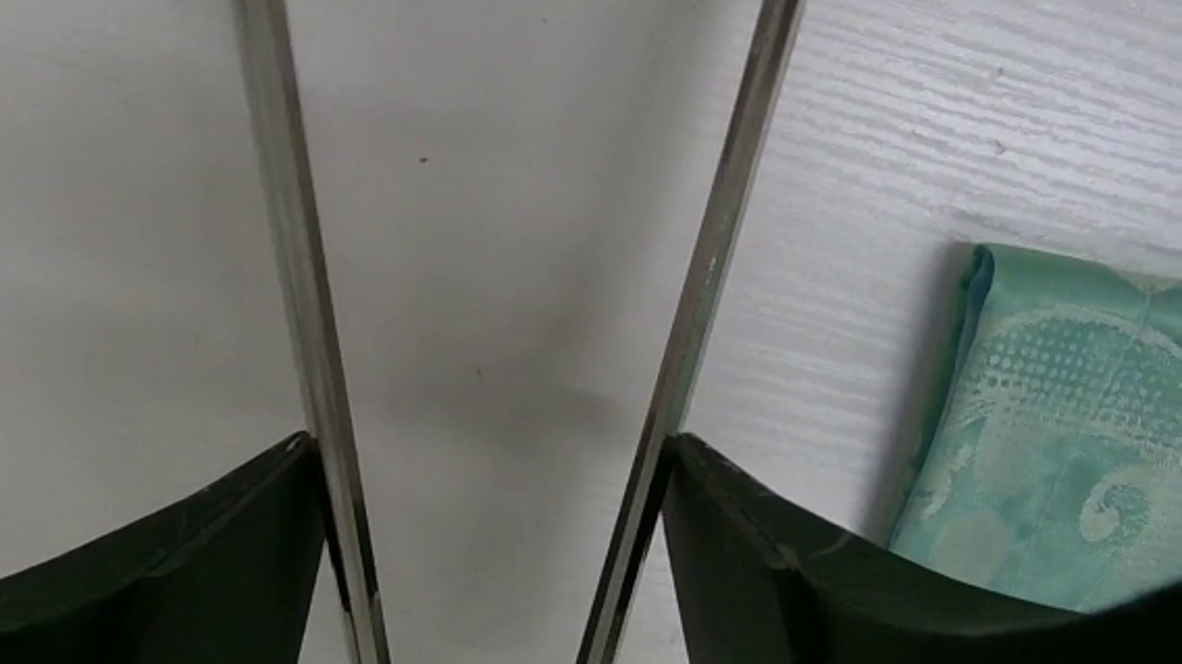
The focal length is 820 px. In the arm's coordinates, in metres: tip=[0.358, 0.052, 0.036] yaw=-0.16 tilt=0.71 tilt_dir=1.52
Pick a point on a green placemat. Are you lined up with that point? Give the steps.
Green placemat: pixel (1045, 496)
Going straight down, the gripper lands at: (505, 418)
Error right in the image ≈ 0.107 m
Error up in the image ≈ -0.012 m
Image right, in the arm's axes = (cos(yaw), sin(yaw)) = (cos(-0.16), sin(-0.16)) = (0.987, -0.159)
Image up, in the arm's axes = (-sin(yaw), cos(yaw)) = (0.159, 0.987)
Move = error right × image right + error up × image up = 0.107 × (0.987, -0.159) + (-0.012) × (0.159, 0.987) = (0.104, -0.029) m
Target = tip + move = (0.358, 0.052) + (0.104, -0.029) = (0.462, 0.023) m
Distance to move = √(0.104² + (-0.029)²) = 0.108 m
Lined up (within 0.02 m)? 0.108 ≥ 0.02, so no
